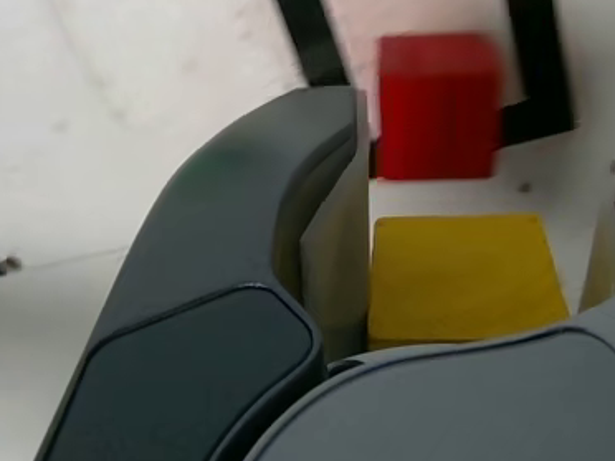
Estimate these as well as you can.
<question>In this image, is the red cube seen at (437, 103) over 300 millimetres away from the camera? True or false?</question>
<answer>false</answer>
<question>What depth does the camera see pixel (224, 15) at? I need it in mm.</question>
<answer>~232 millimetres</answer>
<question>What's the additional depth of pixel (159, 154) compared with pixel (138, 2)? I need it in mm.</question>
<answer>~38 millimetres</answer>
<question>How far away does pixel (252, 55) sit from the point where this was shot? I need it in mm.</question>
<answer>~240 millimetres</answer>
<question>How far off is pixel (571, 60) from whoever took this picture? I need it in mm.</question>
<answer>~230 millimetres</answer>
